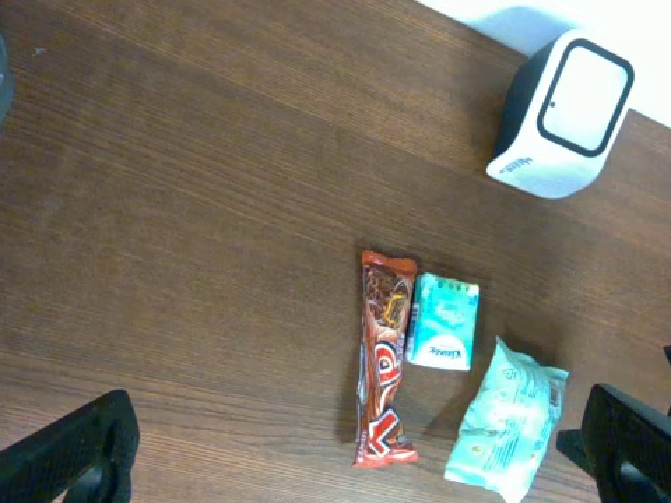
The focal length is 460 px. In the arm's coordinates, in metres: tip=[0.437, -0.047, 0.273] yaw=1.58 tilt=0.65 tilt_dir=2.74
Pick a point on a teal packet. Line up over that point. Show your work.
Teal packet: at (448, 298)
Going straight down, the gripper lands at: (258, 337)
Error right in the picture: about 0.151 m
Error up in the picture: about 0.034 m
Picture right, in the arm's axes = (cos(yaw), sin(yaw)) = (cos(1.58), sin(1.58)) = (-0.009, 1.000)
Picture up, in the arm's axes = (-sin(yaw), cos(yaw)) = (-1.000, -0.009)
Move = error right * picture right + error up * picture up = 0.151 * (-0.009, 1.000) + 0.034 * (-1.000, -0.009) = (-0.035, 0.151) m
Goal = tip + move = (0.437, -0.047) + (-0.035, 0.151) = (0.402, 0.104) m
Distance to move = sqrt((-0.035)^2 + 0.151^2) = 0.155 m
Lined up before moving (within 0.02 m)? 0.155 >= 0.02, so no
